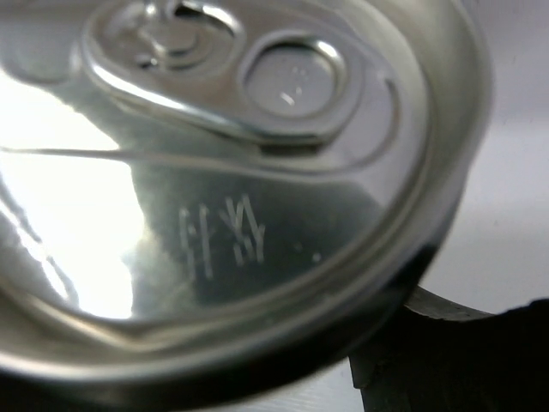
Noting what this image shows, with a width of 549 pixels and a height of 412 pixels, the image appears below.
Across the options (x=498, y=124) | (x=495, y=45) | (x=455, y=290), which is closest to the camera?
(x=455, y=290)

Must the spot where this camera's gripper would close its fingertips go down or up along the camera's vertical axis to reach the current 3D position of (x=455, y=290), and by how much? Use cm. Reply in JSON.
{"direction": "down", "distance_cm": 4.5}

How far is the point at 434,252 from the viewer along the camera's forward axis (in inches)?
10.21

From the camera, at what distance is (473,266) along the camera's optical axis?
9.87 inches

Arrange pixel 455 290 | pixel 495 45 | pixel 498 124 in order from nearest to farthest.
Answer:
pixel 455 290 < pixel 498 124 < pixel 495 45

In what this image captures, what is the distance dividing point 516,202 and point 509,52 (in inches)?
6.66

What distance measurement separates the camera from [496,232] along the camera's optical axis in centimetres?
25.8

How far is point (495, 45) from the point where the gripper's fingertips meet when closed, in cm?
34.5

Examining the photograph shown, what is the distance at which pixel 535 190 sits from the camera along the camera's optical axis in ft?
0.866

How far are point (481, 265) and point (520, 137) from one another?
0.406 feet

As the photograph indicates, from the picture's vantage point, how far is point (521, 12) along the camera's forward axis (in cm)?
35.2

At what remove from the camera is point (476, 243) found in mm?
258

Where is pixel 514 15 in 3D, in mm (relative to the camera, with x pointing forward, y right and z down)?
(352, 246, -199)

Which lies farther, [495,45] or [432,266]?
[495,45]

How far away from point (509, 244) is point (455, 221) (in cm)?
4.0

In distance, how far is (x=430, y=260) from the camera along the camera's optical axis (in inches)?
10.07

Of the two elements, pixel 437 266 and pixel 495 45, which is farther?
pixel 495 45

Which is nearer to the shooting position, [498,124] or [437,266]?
[437,266]

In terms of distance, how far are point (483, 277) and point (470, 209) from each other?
2.23 inches

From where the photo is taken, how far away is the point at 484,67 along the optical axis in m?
0.329

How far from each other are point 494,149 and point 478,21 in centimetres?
17.0

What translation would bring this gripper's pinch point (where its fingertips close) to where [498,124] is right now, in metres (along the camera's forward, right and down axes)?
(0.150, 0.200, -0.090)

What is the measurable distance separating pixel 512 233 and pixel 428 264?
0.068 m

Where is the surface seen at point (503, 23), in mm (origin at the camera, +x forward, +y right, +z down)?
(352, 235, -191)

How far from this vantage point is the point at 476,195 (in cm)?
27.5

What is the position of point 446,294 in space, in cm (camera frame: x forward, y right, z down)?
(24.7, 12.2, 6.7)
